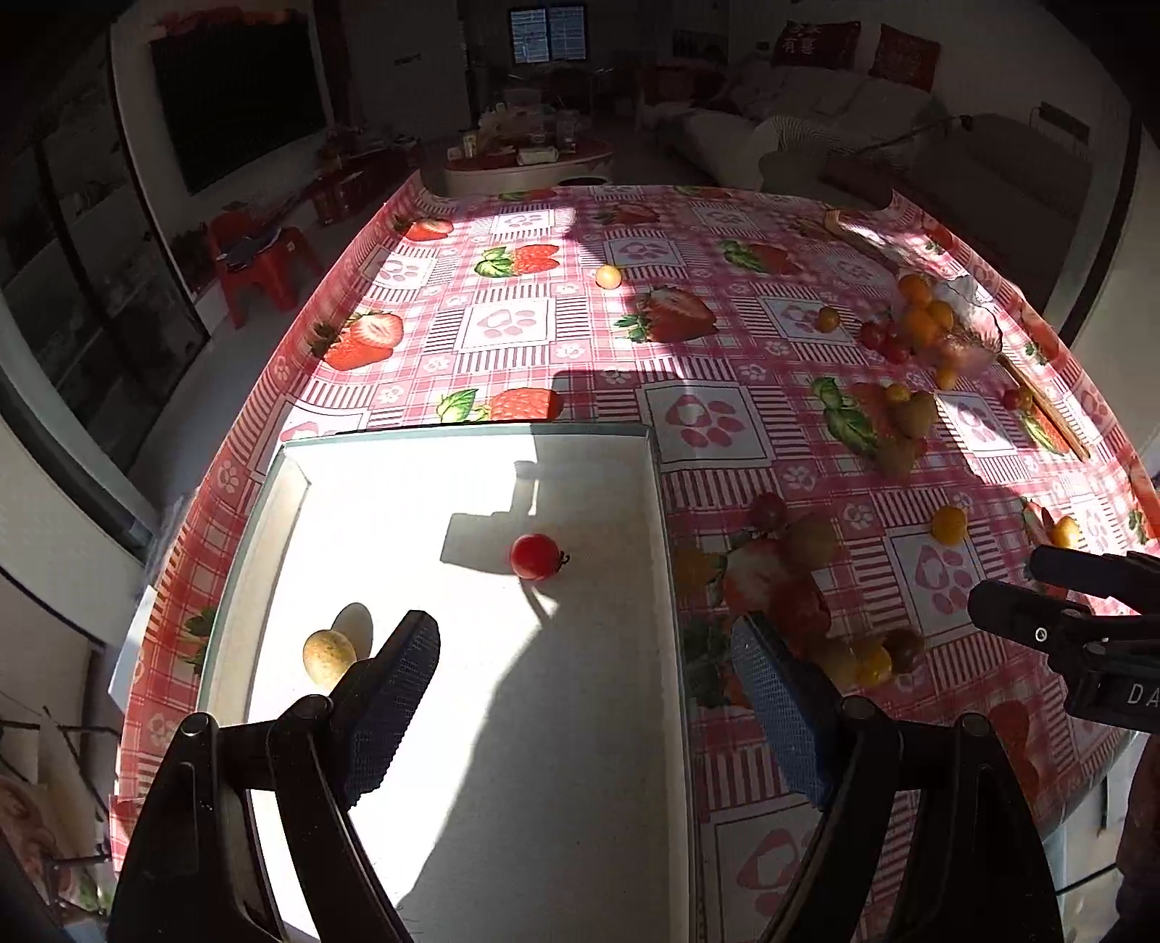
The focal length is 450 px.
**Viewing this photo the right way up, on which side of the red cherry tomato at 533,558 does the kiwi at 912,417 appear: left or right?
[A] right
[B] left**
A

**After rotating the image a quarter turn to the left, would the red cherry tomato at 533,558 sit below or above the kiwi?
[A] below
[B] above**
A

